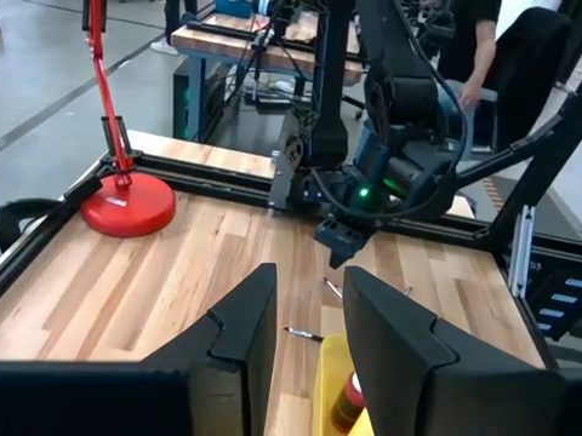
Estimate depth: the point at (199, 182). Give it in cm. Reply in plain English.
The point at (199, 182) sits 72.8 centimetres from the camera.
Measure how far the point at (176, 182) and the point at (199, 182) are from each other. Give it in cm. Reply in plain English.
Between the point at (176, 182) and the point at (199, 182), the distance is 4.2 centimetres.
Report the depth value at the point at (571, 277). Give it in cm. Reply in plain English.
The point at (571, 277) has a depth from the camera of 74.0 centimetres.
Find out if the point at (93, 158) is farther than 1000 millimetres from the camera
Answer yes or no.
Yes
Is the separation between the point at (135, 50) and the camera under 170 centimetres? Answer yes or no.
No
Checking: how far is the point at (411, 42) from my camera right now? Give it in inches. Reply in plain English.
Measured from the camera, the point at (411, 42) is 18.1 inches away.
